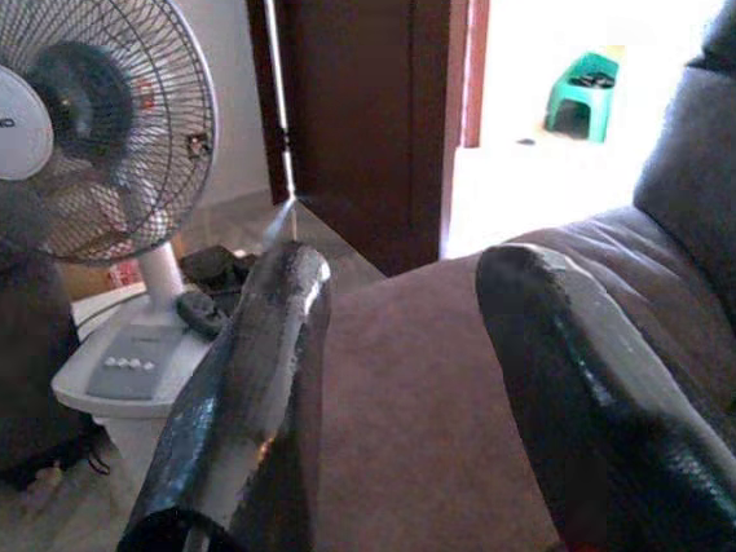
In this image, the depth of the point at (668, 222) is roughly 64.2 cm.
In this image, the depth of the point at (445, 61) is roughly 106.3 cm.
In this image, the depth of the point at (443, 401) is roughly 40.9 cm.
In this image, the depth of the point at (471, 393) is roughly 42.0 cm.
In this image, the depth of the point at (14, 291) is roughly 83.3 cm.
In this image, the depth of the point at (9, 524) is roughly 92.5 cm.
